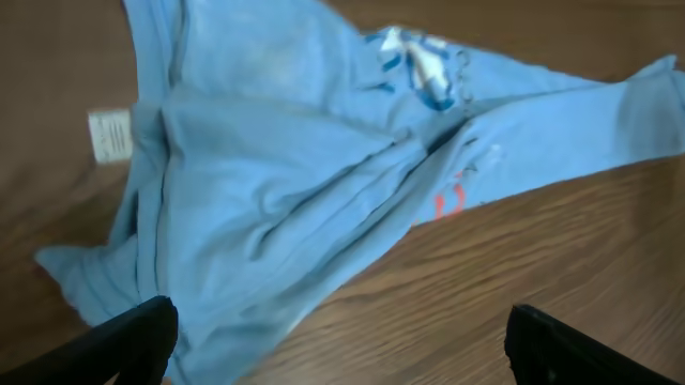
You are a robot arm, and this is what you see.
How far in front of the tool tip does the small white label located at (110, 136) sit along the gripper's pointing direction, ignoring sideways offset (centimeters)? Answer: 11.4 centimeters forward.
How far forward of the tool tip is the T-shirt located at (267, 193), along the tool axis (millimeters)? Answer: 107 millimeters ahead.
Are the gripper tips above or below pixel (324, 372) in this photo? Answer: In the photo, the gripper tips are above pixel (324, 372).
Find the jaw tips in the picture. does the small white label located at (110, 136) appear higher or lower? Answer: In the picture, the small white label located at (110, 136) appears higher than the jaw tips.
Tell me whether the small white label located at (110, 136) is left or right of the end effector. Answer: Left for the small white label located at (110, 136).
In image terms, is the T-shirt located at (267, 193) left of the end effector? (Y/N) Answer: Y
